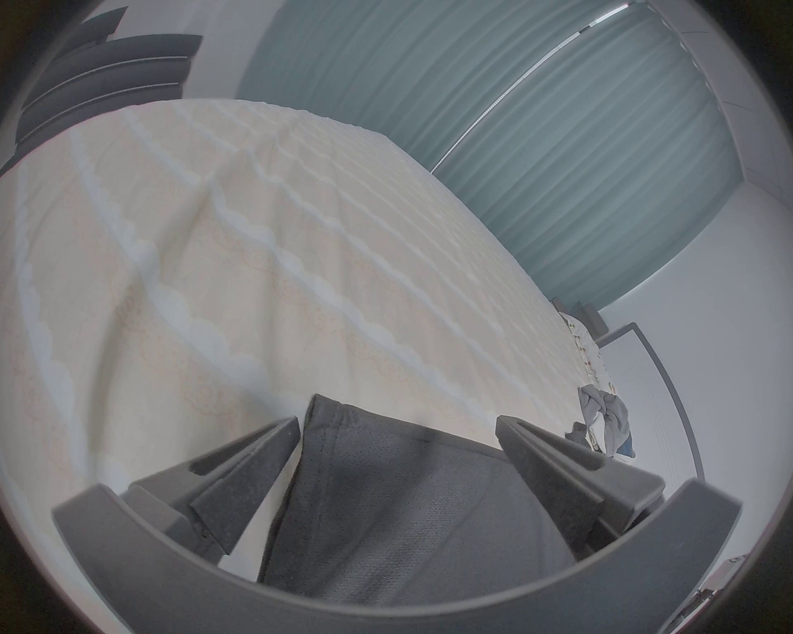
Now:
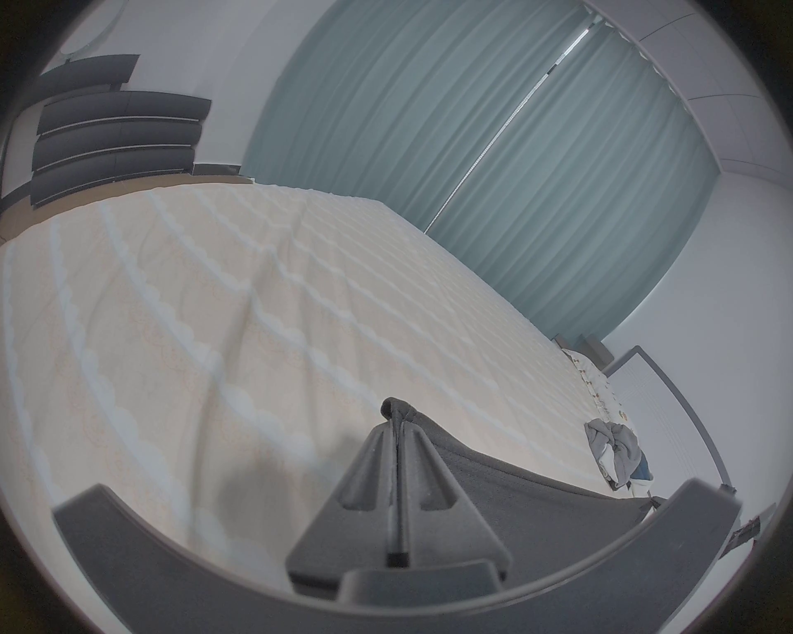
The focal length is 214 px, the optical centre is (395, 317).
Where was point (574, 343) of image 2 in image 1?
[571, 308]
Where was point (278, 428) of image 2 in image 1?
[218, 344]
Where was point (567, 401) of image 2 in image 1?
[564, 362]
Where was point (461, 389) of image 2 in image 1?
[465, 326]
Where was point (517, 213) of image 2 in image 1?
[531, 165]
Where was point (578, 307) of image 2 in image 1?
[580, 273]
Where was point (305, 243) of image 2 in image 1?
[291, 151]
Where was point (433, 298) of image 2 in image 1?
[436, 229]
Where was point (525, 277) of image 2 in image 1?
[530, 234]
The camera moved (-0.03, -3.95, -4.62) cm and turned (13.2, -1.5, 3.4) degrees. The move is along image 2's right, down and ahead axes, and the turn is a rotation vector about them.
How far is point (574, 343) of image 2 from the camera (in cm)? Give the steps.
Same point in image 1: (571, 308)
Lens distortion: too large to triangulate
Depth ≈ 151.8 cm
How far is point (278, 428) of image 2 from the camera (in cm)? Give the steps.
Same point in image 1: (218, 344)
Lens distortion: too large to triangulate
Depth ≈ 12.7 cm
